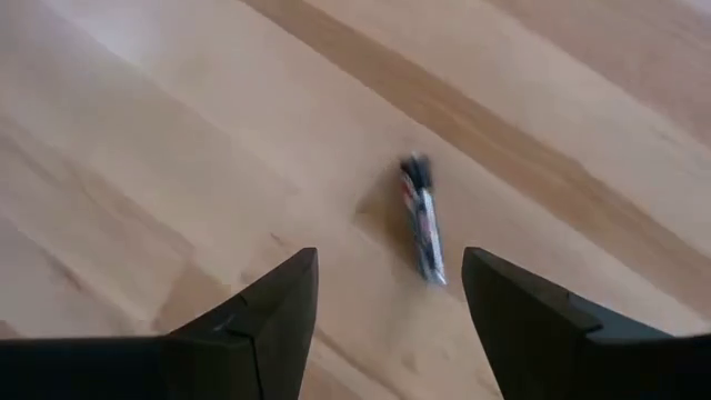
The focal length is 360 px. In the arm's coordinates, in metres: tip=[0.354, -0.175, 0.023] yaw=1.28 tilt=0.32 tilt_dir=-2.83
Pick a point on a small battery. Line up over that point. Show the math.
Small battery: at (422, 227)
Going straight down, the gripper lands at: (404, 241)
Gap right in the image ≈ 0.007 m
Gap up in the image ≈ 0.006 m
Image right, in the arm's axes = (cos(yaw), sin(yaw)) = (cos(1.28), sin(1.28)) = (0.287, 0.958)
Image up, in the arm's axes = (-sin(yaw), cos(yaw)) = (-0.958, 0.287)
Move = gap right × image right + gap up × image up = 0.007 × (0.287, 0.958) + 0.006 × (-0.958, 0.287) = (-0.004, 0.008) m
Goal = tip + move = (0.354, -0.175) + (-0.004, 0.008) = (0.350, -0.167) m
Distance to move = √((-0.004)² + 0.008²) = 0.009 m
Lined up before moving (within 0.02 m)? 0.009 < 0.02, so yes
